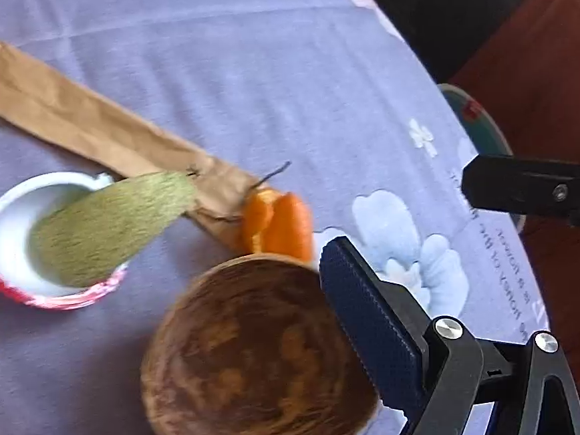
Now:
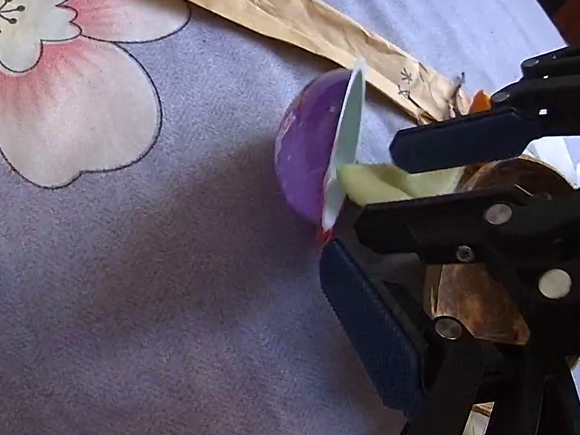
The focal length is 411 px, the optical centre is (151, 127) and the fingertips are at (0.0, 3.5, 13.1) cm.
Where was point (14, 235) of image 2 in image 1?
out of view
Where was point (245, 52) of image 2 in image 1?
[29, 158]
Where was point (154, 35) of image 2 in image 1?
out of view
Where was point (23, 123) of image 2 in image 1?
out of view
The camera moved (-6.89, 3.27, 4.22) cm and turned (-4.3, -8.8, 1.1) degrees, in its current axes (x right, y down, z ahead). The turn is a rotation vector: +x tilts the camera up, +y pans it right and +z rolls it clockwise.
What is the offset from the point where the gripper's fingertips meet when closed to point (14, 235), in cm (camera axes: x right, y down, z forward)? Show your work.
Match in image 1: out of view, so can't triangulate
Depth ≈ 11.9 cm
Right of the camera ≈ -4.2 cm
Down from the camera ≈ 3.3 cm
Offset = (right, down, depth) − fingertips = (-4.2, 3.3, 11.9) − (0.0, 3.5, 13.1) = (-4.2, -0.2, -1.2) cm
Is that point where the fingertips would close? maybe
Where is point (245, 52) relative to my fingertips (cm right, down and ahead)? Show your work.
Match in image 1: (29, 158)
Lens distortion: small
Corrected for the turn = (29, 158) rotated by (4.3, 8.8, -1.1) degrees = (96, 128)
Parallax in x = 96 − 245 = -149 px
Pixels from centre = 96 − 151 = -55 px
Depth = (focal length × move right − pixels from centre × move ahead) ÷ parallax = (411 × (-6.89) − (-55) × 4.22) ÷ (-149) = (-2831.79 − (-232.1)) ÷ (-149) = -2599.69 ÷ (-149) = 17.4 cm
Right of the camera ≈ 4.1 cm
Down from the camera ≈ -3.3 cm
Offset = (right, down, depth) − fingertips = (4.1, -3.3, 17.4) − (0.0, 3.5, 13.1) = (4.1, -6.8, 4.3) cm
Is that point where the fingertips would close? no
